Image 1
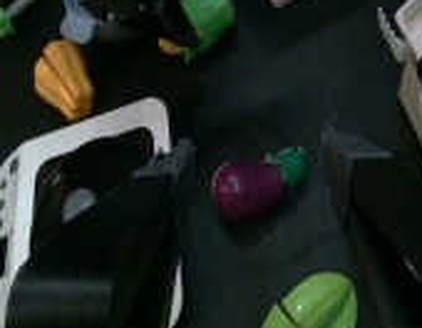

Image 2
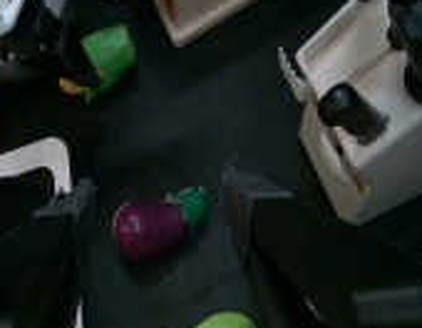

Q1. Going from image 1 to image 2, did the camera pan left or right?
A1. right

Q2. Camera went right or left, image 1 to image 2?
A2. right

